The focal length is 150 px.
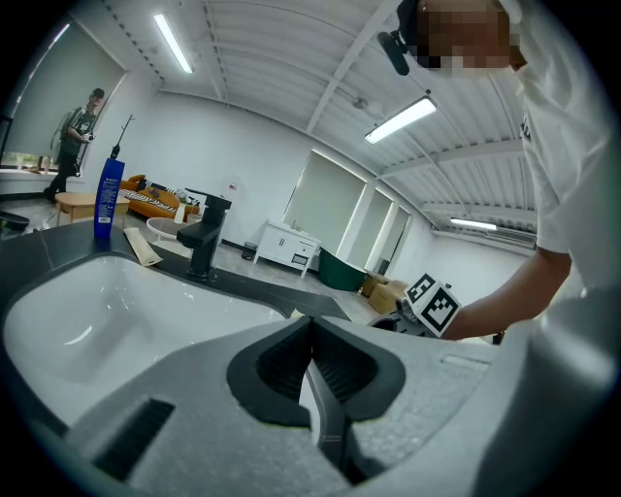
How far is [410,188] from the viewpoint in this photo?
10.387 ft

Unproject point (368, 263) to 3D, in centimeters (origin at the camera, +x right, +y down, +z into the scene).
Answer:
(155.8, 50.9, 384.9)

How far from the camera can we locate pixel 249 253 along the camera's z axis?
99.44 inches

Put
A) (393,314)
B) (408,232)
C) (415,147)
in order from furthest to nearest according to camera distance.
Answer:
(408,232) → (415,147) → (393,314)

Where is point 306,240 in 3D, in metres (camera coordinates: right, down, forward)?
(-0.098, -0.088, 2.632)

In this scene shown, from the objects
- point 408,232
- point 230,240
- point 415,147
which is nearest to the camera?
point 415,147

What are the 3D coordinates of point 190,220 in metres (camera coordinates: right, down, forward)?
(-1.962, -0.394, 1.964)

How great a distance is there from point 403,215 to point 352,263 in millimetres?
2107

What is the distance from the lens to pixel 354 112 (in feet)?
5.777

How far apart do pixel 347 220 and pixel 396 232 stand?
1.704 m

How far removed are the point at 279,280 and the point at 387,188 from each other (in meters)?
3.449

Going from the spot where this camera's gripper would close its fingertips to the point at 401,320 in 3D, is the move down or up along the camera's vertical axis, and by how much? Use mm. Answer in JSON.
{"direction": "down", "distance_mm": 85}

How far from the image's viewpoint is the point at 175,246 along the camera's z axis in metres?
1.279

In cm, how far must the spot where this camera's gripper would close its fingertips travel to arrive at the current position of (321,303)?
34.4

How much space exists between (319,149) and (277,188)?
1271 mm

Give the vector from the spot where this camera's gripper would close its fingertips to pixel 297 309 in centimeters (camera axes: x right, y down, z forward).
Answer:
(-4.3, 10.7, 23.7)

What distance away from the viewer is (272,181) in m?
2.720

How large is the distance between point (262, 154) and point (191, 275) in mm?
3016

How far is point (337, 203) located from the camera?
10.612 feet

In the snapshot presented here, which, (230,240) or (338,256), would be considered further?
(338,256)

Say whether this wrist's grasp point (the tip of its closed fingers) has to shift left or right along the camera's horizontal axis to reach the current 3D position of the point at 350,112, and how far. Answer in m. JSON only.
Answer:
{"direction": "right", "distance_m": 0.609}

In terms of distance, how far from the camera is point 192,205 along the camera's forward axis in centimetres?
219.4

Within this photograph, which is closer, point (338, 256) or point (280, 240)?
point (280, 240)

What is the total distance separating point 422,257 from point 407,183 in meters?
2.605

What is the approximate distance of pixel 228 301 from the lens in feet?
0.912

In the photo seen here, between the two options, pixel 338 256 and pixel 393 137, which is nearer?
pixel 393 137

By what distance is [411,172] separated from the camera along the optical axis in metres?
2.552
